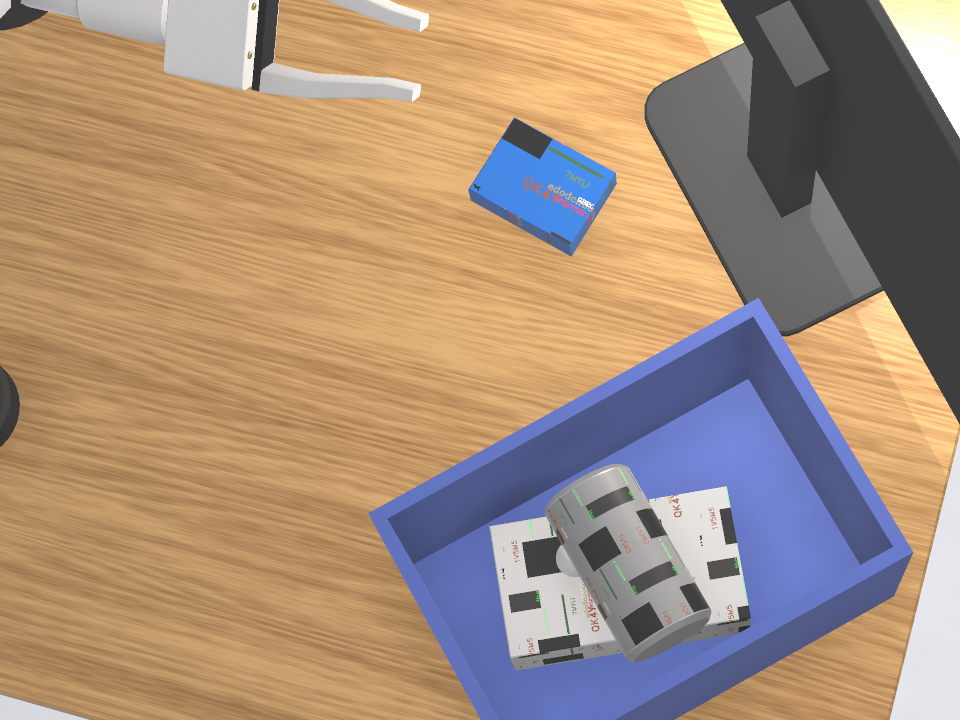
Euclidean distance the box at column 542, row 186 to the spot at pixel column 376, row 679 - 0.38 m
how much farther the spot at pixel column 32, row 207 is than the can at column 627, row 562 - 0.26 m
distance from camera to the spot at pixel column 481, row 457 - 1.72 m
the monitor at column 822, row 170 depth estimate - 1.83 m
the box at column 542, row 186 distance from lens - 1.92 m
